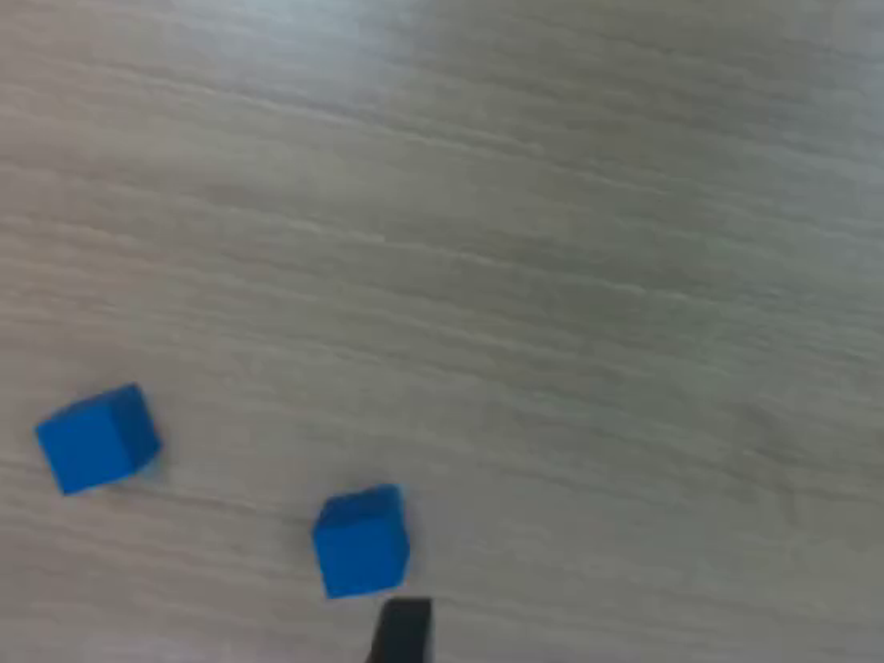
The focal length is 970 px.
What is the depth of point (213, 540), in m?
0.351
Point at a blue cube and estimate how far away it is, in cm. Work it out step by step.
Pixel: (101, 437)
Endpoints: (85, 401), (113, 481)
Span in pixels = √((113 - 85)² + (481 - 401)²) = 85 px
True span ≈ 2.8 cm
Depth = focal length × true span / span in pixels = 970 × 2.8 / 85 = 32.0 cm
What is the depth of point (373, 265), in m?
0.332
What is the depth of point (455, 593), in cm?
35.4
